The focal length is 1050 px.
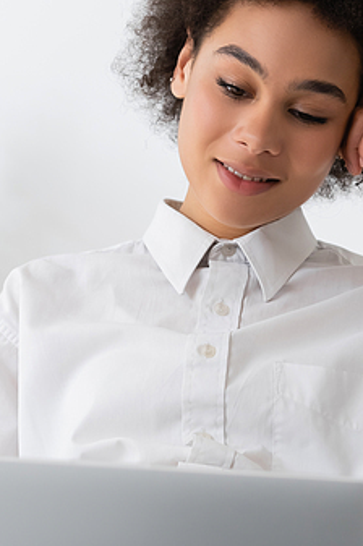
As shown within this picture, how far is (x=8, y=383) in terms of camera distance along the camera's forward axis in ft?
3.89

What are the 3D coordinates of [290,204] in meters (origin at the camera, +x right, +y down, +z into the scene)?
(0.12, -0.08, 1.16)

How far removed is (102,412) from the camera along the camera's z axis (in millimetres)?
1089

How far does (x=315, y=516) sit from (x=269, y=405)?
0.44m

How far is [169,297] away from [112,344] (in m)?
0.09

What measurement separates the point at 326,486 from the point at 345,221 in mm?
1445

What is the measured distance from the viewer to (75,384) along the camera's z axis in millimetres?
1134

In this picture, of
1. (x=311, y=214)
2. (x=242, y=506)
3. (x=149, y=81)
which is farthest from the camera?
(x=311, y=214)

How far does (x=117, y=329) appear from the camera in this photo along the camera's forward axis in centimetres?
114

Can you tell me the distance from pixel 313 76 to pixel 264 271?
0.71 ft

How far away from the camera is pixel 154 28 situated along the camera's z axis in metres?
1.35

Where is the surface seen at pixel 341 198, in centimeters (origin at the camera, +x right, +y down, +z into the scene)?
(31, -14, 201)

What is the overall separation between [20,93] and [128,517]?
159 centimetres

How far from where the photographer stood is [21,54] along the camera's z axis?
2118mm

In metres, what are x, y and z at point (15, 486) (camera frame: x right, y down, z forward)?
(-0.10, 0.13, 0.65)

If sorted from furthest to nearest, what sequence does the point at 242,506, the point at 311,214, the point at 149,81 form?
1. the point at 311,214
2. the point at 149,81
3. the point at 242,506

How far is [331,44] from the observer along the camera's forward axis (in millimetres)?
1112

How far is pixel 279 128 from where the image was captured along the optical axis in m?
1.10

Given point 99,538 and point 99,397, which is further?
point 99,397

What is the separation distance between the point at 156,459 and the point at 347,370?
0.73 ft

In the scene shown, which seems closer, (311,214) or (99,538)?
(99,538)

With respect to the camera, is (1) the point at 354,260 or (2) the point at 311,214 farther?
(2) the point at 311,214

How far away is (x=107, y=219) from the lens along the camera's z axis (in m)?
2.11
